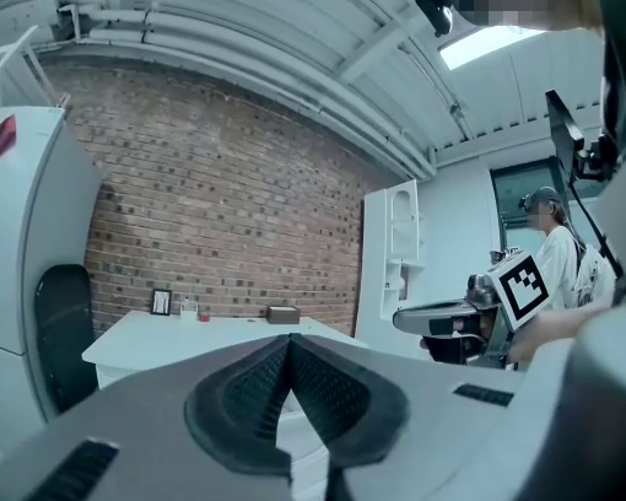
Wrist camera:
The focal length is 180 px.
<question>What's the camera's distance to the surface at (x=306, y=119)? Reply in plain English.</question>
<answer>The camera sees the surface at (x=306, y=119) at a depth of 1.49 meters.</answer>
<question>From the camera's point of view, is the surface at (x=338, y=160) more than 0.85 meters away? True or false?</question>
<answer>true</answer>
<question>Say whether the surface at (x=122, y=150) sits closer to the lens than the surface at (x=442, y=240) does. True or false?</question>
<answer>true</answer>
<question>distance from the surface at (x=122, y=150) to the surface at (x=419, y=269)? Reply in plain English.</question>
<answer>The actual distance between the surface at (x=122, y=150) and the surface at (x=419, y=269) is close to 3.09 meters.</answer>
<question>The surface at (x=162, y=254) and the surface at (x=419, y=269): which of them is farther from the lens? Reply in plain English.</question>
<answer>Between the surface at (x=162, y=254) and the surface at (x=419, y=269), the object deeper in the scene is the surface at (x=419, y=269).</answer>
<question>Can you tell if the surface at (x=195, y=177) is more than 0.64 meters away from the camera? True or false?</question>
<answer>true</answer>
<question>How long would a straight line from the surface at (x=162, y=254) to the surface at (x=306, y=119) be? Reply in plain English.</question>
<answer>Straight-line distance, the surface at (x=162, y=254) to the surface at (x=306, y=119): 1.61 meters.</answer>
